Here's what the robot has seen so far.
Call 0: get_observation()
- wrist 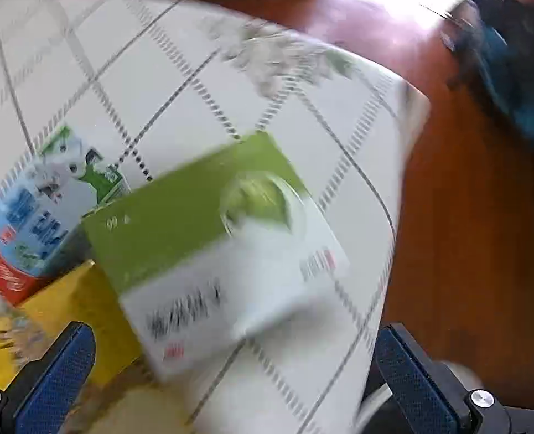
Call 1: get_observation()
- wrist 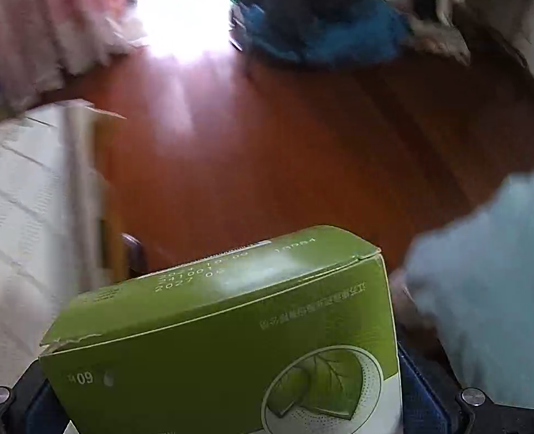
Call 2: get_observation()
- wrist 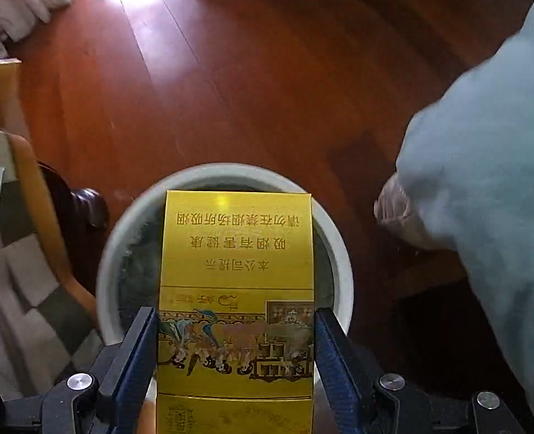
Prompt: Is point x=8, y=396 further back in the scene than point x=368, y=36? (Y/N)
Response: N

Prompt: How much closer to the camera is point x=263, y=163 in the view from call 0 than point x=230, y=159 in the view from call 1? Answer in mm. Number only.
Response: 758

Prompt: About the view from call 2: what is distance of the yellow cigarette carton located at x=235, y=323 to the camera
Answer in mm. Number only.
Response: 115

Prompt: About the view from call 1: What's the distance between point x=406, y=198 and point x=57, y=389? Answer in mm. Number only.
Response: 894

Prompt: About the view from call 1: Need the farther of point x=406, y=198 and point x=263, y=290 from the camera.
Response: point x=406, y=198

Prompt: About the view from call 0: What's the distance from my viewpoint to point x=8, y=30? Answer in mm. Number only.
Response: 175

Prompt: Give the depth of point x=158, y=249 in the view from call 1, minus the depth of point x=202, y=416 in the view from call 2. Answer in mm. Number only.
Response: 641

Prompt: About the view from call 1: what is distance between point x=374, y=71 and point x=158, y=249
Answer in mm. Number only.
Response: 971

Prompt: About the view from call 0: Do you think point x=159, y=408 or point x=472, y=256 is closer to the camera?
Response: point x=159, y=408

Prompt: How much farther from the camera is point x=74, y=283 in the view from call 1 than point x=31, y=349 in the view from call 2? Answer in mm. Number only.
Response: 57

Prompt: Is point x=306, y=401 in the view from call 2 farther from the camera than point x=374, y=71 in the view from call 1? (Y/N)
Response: N

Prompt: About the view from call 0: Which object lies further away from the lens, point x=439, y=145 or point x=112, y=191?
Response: point x=439, y=145

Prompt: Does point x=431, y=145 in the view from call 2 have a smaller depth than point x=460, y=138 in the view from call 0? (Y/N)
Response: Y

